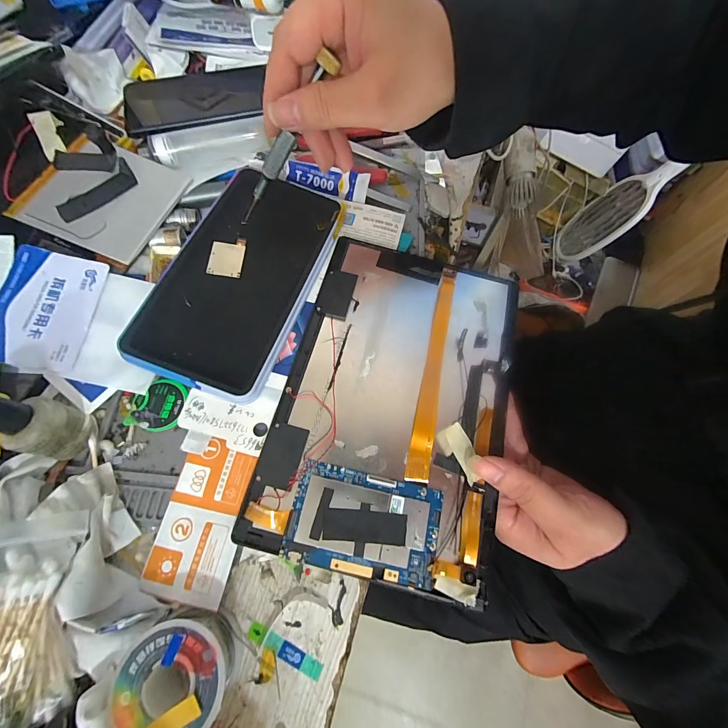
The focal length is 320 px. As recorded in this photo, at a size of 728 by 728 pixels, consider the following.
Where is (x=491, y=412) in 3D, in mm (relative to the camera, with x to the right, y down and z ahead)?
(92, 35, 234)

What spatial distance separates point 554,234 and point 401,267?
83.6cm

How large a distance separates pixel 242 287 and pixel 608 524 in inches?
11.42

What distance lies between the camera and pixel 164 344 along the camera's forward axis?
22.4 cm

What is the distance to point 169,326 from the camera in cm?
23.0

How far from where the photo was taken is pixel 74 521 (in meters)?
0.183

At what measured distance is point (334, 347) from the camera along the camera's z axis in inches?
9.53

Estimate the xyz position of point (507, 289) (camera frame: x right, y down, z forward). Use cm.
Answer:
(12.0, -6.2, 26.9)

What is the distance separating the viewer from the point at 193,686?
0.529 feet

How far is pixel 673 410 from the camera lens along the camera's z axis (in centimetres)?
29.4

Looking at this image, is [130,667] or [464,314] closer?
[130,667]

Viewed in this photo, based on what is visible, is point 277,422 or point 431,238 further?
point 431,238

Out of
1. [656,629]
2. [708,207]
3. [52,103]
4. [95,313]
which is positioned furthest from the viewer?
[708,207]

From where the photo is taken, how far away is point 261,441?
0.221 metres

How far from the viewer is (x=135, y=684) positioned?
160 millimetres

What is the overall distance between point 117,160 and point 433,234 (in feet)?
0.896

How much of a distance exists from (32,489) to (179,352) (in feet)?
0.384

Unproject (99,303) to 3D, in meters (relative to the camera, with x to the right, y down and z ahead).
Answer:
(-0.193, -0.044, 0.237)

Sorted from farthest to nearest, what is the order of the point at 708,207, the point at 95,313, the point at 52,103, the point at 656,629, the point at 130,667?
the point at 708,207
the point at 52,103
the point at 95,313
the point at 656,629
the point at 130,667

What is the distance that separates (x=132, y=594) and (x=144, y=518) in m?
0.042

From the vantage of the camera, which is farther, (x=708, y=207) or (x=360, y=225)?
(x=708, y=207)

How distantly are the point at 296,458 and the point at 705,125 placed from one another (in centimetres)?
41.0

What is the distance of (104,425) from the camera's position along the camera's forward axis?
226mm
